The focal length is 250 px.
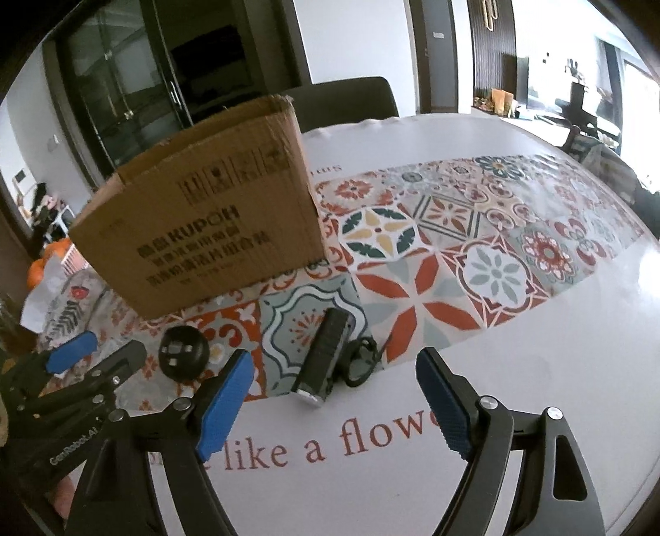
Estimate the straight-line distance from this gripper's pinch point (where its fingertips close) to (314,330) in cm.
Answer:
8.3

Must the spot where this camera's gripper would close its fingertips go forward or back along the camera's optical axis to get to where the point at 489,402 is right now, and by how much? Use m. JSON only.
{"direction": "back", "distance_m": 0.062}

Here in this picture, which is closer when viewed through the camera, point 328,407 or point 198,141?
point 328,407

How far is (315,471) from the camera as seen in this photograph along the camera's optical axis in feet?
0.453

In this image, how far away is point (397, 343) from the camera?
0.623ft

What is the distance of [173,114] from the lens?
40.26 inches

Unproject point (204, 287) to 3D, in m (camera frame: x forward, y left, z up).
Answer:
(0.234, 0.131, -0.004)

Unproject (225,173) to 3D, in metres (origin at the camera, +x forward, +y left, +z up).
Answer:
(0.157, 0.077, 0.079)

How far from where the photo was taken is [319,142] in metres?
0.491

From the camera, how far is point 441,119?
20.62 inches

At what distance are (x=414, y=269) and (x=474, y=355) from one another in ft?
0.325

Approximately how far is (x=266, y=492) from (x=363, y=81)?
0.939m

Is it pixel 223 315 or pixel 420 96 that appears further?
pixel 420 96

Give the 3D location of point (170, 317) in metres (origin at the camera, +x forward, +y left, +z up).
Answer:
(0.246, 0.186, -0.038)

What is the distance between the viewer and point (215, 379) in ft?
0.282

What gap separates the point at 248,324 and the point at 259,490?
0.479ft

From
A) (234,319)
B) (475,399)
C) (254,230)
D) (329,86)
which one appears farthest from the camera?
(329,86)

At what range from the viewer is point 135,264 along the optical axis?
183 millimetres

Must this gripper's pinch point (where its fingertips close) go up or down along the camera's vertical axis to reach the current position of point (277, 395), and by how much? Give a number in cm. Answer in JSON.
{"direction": "down", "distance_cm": 4.8}

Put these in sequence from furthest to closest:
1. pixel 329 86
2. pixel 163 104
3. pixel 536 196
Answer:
pixel 163 104
pixel 329 86
pixel 536 196

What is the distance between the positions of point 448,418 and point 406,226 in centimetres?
23.1

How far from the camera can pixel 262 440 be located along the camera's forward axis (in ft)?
0.511

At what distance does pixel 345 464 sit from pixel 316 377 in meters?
0.066

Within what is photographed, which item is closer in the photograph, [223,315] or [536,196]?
[223,315]

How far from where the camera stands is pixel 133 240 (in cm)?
16.6

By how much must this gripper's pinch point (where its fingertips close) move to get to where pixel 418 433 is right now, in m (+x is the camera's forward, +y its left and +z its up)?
(0.015, -0.056, -0.065)

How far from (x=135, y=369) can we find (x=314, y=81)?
1446 mm
